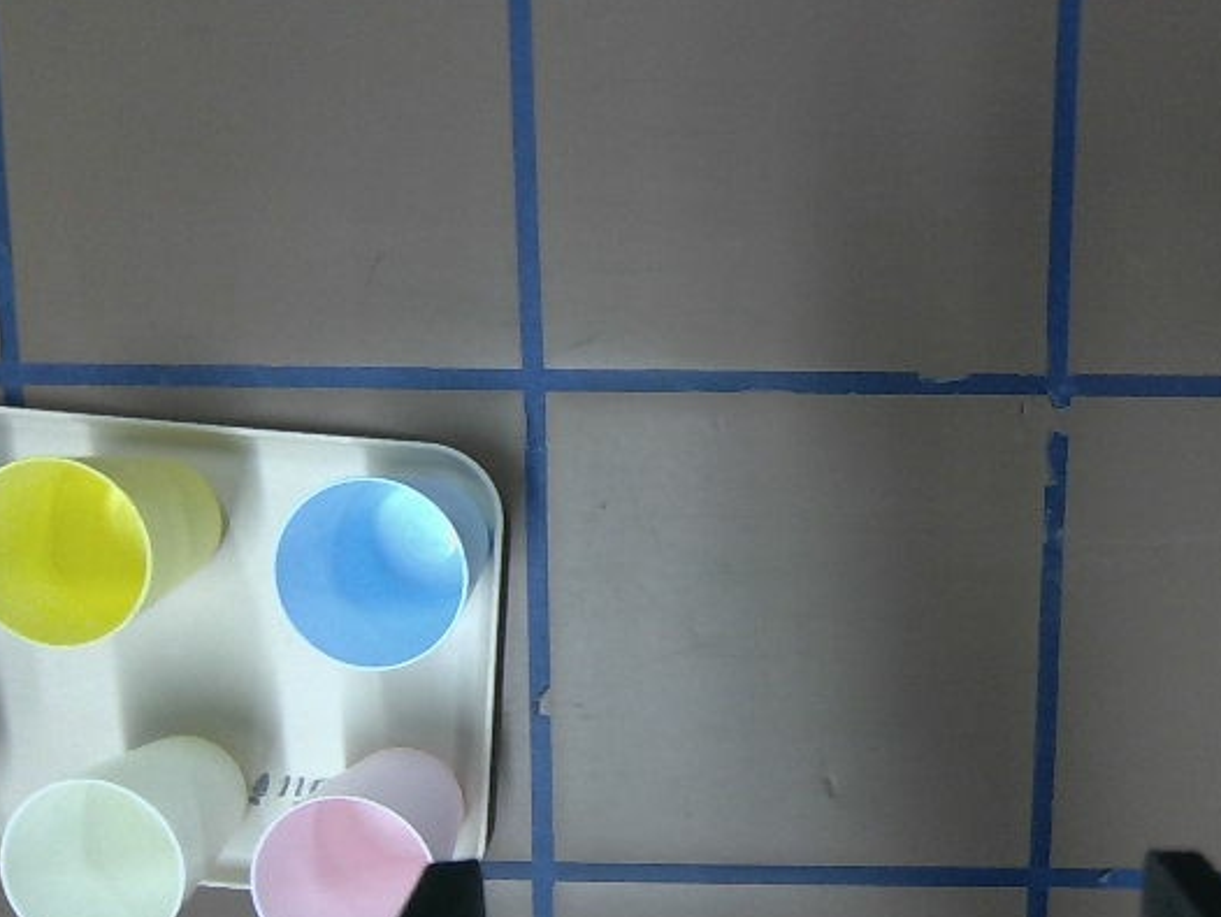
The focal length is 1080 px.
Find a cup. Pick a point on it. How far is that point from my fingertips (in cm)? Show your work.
Where the fingertips would meet: at (807, 878), depth ≈ 16.0 cm
Cup: at (84, 539), depth ≈ 47.5 cm
Forward = object depth - fingertip depth = 47.5 - 16.0 = 31.5 cm
Right of the fingertips ≈ -29.5 cm
Down from the fingertips ≈ -3.6 cm
Straight-line distance = √(forward² + right² + down²) = √(31.5² + (-29.5)² + (-3.6)²) = 43.3 cm
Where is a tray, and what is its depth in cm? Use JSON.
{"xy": [210, 662], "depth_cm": 50.8}
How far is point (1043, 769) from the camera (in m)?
0.52
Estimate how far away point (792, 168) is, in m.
0.48
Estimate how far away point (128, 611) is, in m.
0.45
